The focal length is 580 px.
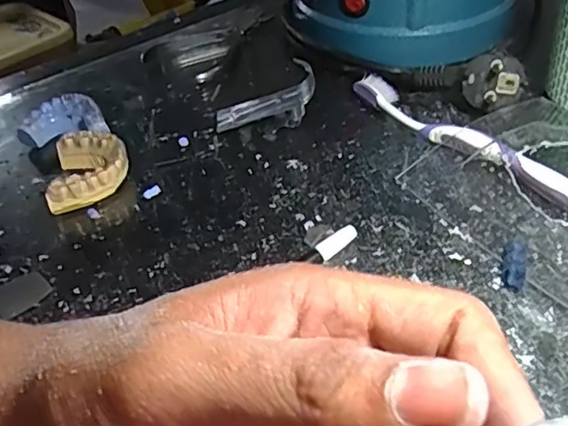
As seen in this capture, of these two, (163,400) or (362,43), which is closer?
(163,400)

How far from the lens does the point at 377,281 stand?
0.515 ft

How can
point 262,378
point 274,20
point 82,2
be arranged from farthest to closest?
point 82,2 → point 274,20 → point 262,378

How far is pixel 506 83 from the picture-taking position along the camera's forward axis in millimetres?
359

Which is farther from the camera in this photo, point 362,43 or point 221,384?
point 362,43

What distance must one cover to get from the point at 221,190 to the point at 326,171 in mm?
63

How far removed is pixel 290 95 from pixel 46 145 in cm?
16.6

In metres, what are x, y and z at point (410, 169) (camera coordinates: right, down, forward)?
(0.074, -0.025, 0.337)

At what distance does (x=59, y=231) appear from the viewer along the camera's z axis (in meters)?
0.325

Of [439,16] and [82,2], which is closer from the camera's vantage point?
[439,16]

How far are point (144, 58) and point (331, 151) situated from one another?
189mm

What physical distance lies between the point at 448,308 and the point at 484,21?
31.7cm

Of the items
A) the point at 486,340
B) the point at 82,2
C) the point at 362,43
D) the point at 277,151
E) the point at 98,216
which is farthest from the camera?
the point at 82,2

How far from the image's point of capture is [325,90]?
1.382ft

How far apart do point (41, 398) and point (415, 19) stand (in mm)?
345

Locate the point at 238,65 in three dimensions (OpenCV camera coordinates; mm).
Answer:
(-35, -115, 455)

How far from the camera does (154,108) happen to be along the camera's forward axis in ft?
1.366

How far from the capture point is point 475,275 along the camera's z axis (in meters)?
0.277

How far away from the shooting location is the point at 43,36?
0.738m

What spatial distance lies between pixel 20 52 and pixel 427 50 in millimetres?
522

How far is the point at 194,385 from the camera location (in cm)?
11.7

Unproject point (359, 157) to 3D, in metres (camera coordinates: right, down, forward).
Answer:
(0.046, -0.034, 0.353)

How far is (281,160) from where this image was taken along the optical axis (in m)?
0.357
